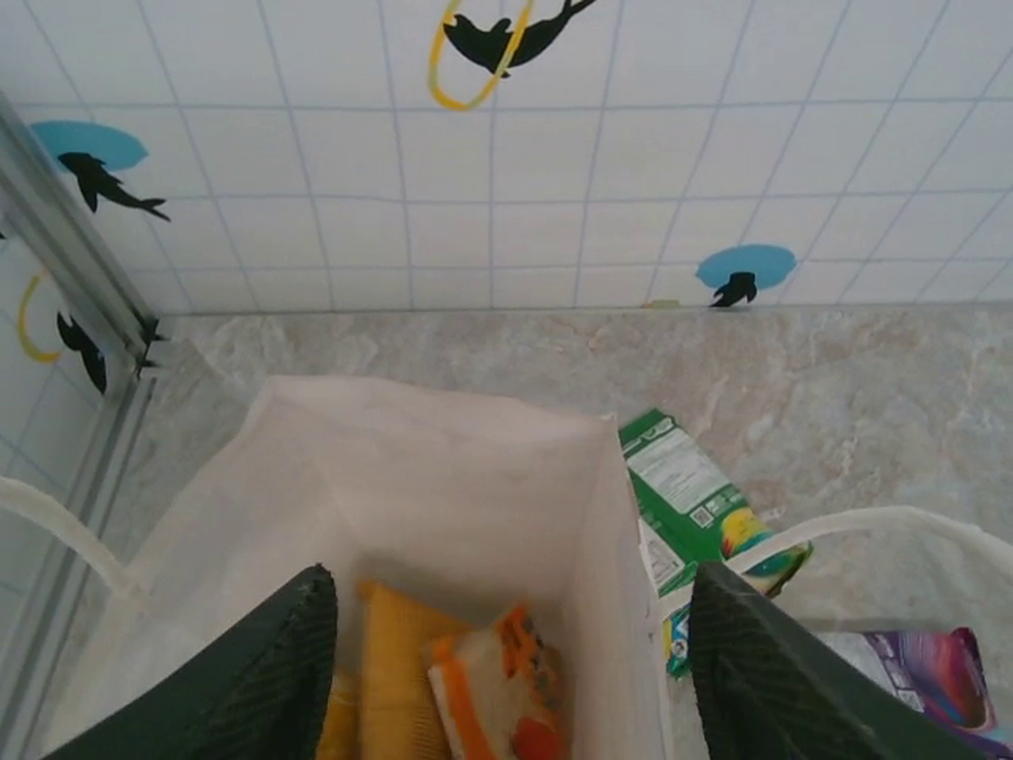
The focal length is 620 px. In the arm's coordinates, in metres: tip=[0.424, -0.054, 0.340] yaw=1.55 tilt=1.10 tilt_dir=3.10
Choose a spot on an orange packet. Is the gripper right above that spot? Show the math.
Orange packet: pixel (504, 697)
Where the gripper would land: (496, 746)
Gap right in the image ≈ 0.004 m
Gap up in the image ≈ 0.021 m
Image right, in the arm's axes = (cos(yaw), sin(yaw)) = (cos(1.55), sin(1.55)) = (0.021, 1.000)
Image up, in the arm's axes = (-sin(yaw), cos(yaw)) = (-1.000, 0.021)
Move = gap right * image right + gap up * image up = 0.004 * (0.021, 1.000) + 0.021 * (-1.000, 0.021) = (-0.021, 0.004) m
Goal = tip + move = (0.424, -0.054) + (-0.021, 0.004) = (0.403, -0.050) m
Distance to move = sqrt((-0.021)^2 + 0.004^2) = 0.021 m
Lined up (within 0.02 m)? 0.021 >= 0.02, so no
